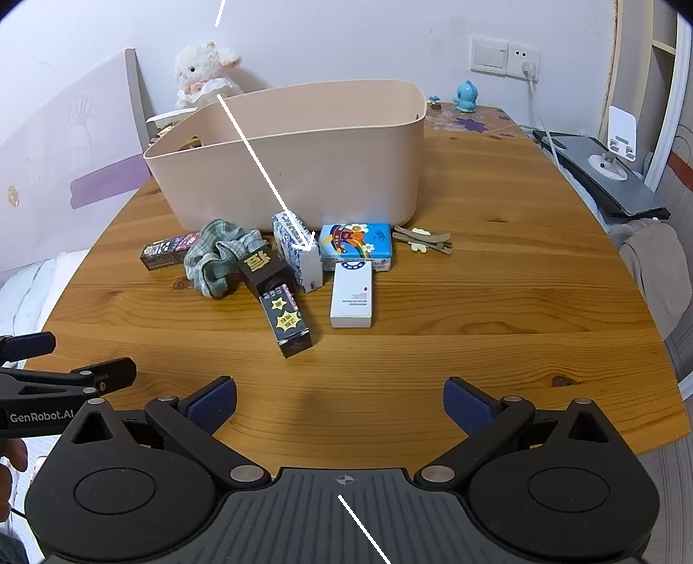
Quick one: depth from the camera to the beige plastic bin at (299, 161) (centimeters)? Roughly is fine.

25 centimetres

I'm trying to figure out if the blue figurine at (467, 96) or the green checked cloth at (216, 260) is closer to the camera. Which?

The green checked cloth

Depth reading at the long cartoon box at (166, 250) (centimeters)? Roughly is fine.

32 centimetres

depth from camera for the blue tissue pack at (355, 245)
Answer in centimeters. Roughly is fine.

28 centimetres

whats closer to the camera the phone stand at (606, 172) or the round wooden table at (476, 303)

The round wooden table

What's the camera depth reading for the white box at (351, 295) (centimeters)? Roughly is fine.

26 centimetres

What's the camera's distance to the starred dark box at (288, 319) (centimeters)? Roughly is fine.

24 centimetres

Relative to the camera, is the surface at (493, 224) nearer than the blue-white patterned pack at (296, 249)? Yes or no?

No

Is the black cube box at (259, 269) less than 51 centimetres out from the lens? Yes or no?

Yes

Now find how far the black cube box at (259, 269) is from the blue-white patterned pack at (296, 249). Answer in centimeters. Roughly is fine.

4 centimetres

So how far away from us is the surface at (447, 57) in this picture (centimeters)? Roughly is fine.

54 centimetres

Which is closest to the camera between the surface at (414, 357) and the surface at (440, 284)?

The surface at (414, 357)

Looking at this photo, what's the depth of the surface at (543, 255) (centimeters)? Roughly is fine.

29 centimetres

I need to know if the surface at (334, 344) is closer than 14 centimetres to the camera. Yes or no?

No

